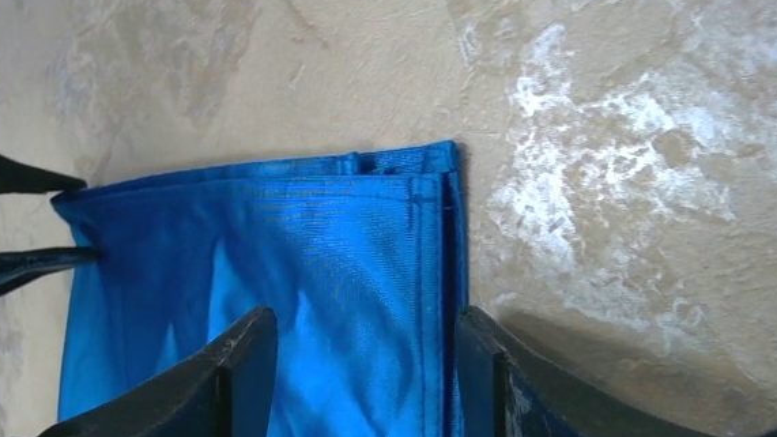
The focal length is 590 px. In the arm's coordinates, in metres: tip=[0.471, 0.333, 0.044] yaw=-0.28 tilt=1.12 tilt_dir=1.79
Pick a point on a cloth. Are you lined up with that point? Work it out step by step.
Cloth: pixel (323, 238)
Spot straight below the gripper: (419, 312)
Gap right in the image ≈ -0.039 m
Gap up in the image ≈ 0.021 m
Image right, in the arm's axes = (cos(yaw), sin(yaw)) = (cos(-0.28), sin(-0.28)) = (0.961, -0.276)
Image up, in the arm's axes = (-sin(yaw), cos(yaw)) = (0.276, 0.961)
Move = gap right × image right + gap up × image up = -0.039 × (0.961, -0.276) + 0.021 × (0.276, 0.961) = (-0.032, 0.031) m
Target = tip + move = (0.471, 0.333) + (-0.032, 0.031) = (0.439, 0.364) m
Length of the move = √((-0.032)² + 0.031²) = 0.045 m
Lined up (within 0.02 m)? 0.045 ≥ 0.02, so no
